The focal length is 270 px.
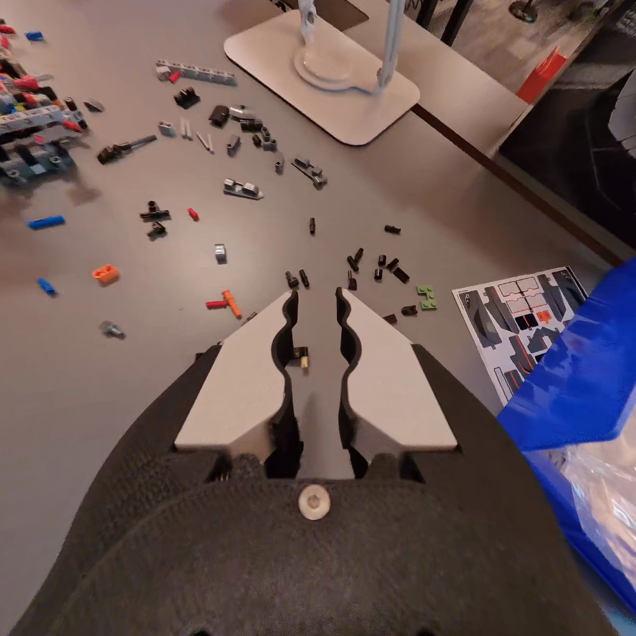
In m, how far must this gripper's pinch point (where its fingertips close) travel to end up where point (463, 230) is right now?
0.231

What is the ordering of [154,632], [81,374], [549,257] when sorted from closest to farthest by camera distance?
[154,632]
[81,374]
[549,257]

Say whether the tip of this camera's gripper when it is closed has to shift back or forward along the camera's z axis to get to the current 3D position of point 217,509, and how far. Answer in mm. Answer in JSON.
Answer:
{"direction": "back", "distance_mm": 104}

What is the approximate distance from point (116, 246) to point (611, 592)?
47.5 cm

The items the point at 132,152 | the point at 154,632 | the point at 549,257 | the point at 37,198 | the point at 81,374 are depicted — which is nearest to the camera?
the point at 154,632

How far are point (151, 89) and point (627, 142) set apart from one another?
19.94 inches

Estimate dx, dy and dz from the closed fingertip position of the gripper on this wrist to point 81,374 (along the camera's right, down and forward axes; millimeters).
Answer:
(-172, 56, 41)

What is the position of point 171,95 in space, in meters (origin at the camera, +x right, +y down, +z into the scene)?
(-0.163, -0.246, 0.296)

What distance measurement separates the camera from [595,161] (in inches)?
11.73

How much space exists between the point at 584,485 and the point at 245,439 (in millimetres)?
225

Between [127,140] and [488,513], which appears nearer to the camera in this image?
[488,513]

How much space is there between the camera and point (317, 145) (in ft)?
1.003

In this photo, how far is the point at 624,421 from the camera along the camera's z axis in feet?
0.436

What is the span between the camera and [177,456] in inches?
2.37

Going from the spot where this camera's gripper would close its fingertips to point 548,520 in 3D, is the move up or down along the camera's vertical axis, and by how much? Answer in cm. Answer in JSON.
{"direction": "down", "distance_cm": 5.3}

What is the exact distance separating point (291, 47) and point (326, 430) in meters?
0.467

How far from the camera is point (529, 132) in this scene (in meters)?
0.318

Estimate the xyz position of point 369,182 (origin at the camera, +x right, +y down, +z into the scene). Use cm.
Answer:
(5.8, -15.2, 30.0)

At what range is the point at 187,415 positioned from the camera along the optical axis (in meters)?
0.069

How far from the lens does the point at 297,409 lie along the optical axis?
0.208 meters

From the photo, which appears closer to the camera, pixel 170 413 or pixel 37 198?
pixel 170 413

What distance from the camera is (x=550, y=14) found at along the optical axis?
2.285 metres

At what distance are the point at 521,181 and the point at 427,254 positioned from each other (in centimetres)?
19.0

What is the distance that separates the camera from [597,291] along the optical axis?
0.284 metres

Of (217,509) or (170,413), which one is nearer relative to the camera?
(217,509)

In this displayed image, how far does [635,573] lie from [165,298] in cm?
33.3

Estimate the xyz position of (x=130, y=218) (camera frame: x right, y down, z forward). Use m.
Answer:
(-0.169, -0.089, 0.240)
